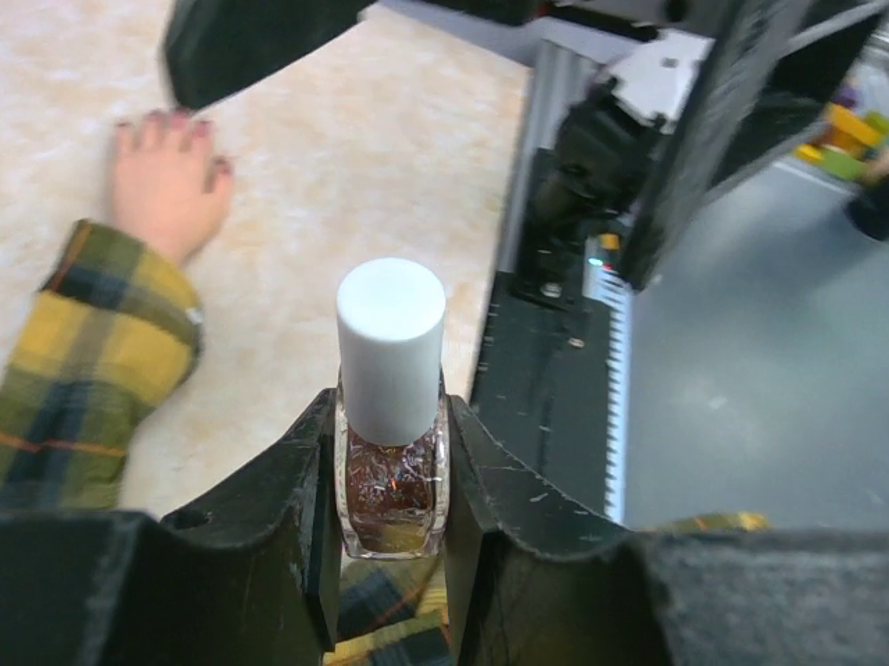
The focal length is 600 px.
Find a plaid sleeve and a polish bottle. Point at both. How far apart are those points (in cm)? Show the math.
Plaid sleeve: at (109, 345), depth ≈ 34.9 cm
Polish bottle: at (391, 296), depth ≈ 8.3 cm
Gap in the image plane ≈ 16.5 cm
Depth gap = 34.9 - 8.3 = 26.6 cm
Distance = √(gap in the image plane² + depth gap²) = √(16.5² + 26.6²) = 31.3 cm
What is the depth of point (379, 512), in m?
0.10
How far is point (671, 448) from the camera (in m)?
0.49
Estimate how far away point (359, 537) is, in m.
0.11
